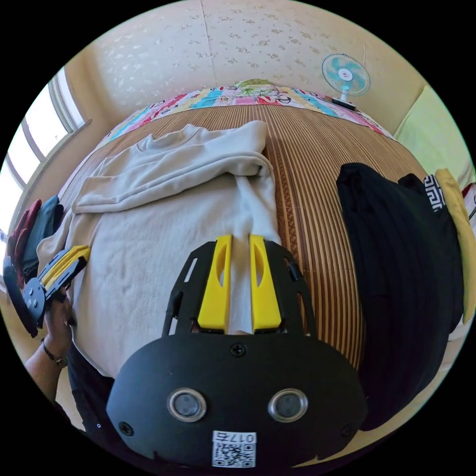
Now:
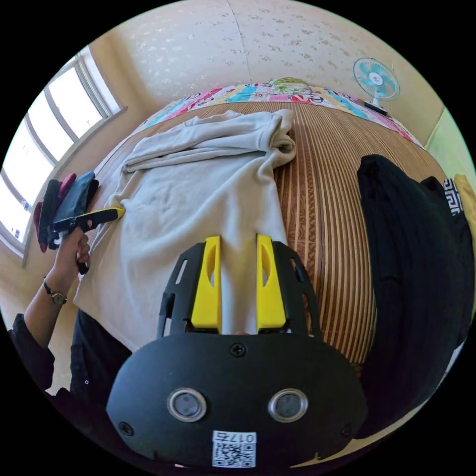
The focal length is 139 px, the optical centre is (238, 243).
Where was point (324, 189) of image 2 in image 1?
[303, 205]
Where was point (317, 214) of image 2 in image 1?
[299, 238]
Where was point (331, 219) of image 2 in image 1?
[314, 242]
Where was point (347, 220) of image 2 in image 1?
[330, 239]
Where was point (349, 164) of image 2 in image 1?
[325, 169]
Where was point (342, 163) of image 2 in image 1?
[319, 172]
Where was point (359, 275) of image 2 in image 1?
[347, 297]
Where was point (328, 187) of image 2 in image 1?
[307, 203]
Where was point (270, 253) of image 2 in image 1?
moved
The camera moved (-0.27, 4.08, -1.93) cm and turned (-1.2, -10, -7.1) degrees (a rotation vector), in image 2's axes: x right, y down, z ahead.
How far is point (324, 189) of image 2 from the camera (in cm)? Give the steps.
In image 1: (303, 205)
Lens distortion: too large to triangulate
Estimated depth ~ 18.6 cm
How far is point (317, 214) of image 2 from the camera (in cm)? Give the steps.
In image 1: (299, 238)
Lens distortion: too large to triangulate
Estimated depth ~ 17.1 cm
